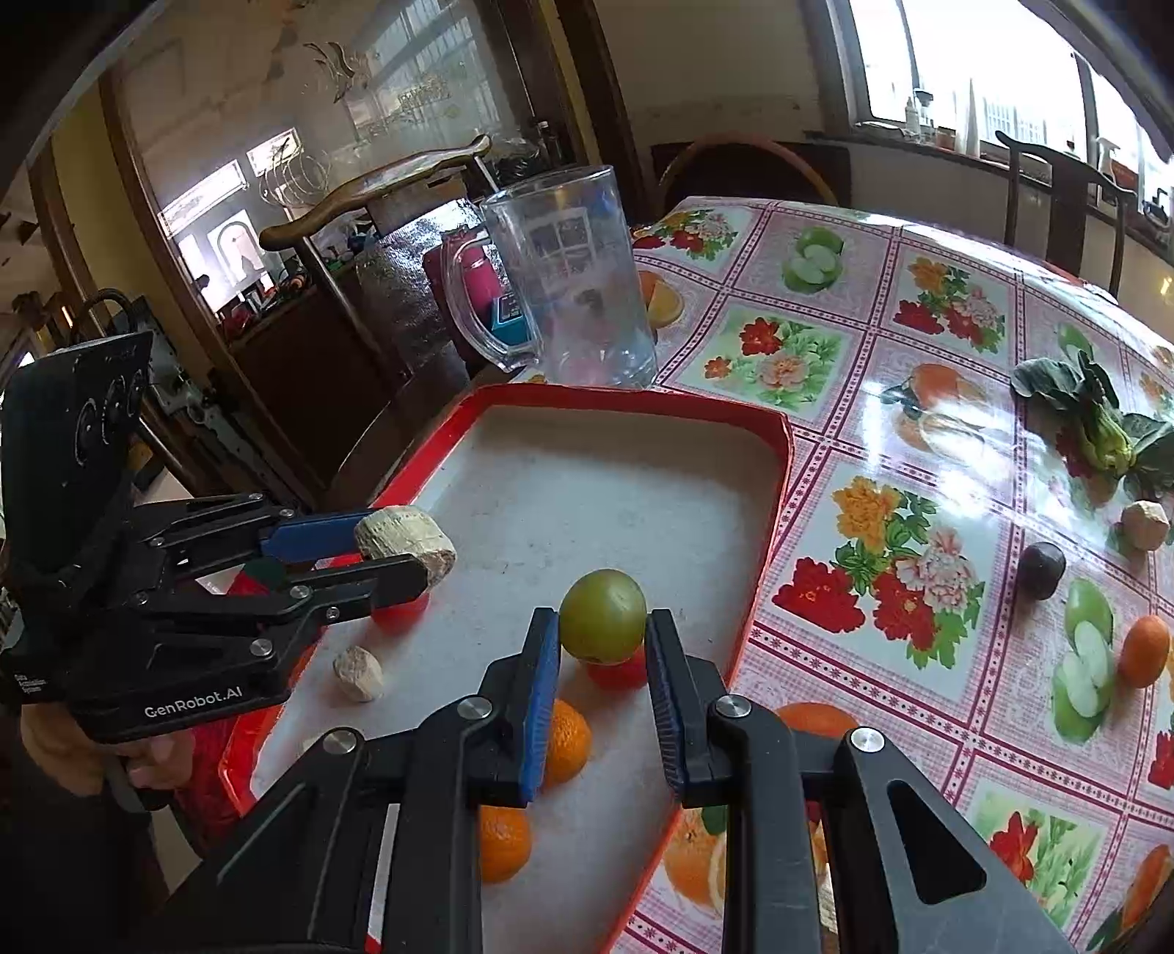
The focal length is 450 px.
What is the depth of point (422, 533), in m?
0.162
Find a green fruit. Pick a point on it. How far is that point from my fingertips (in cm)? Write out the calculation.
Where the fingertips would meet: at (602, 629), depth ≈ 12.9 cm
Green fruit: at (605, 610), depth ≈ 12.0 cm
Forward = object depth − fingertip depth = 12.0 − 12.9 = -0.9 cm
Right of the fingertips ≈ 0.1 cm
Down from the fingertips ≈ -0.8 cm
Total distance = √(forward² + right² + down²) = √((-0.9)² + 0.1² + (-0.8)²) = 1.2 cm
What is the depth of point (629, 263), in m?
0.239
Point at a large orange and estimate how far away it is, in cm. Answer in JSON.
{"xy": [569, 750], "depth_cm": 13.8}
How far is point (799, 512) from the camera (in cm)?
20.6
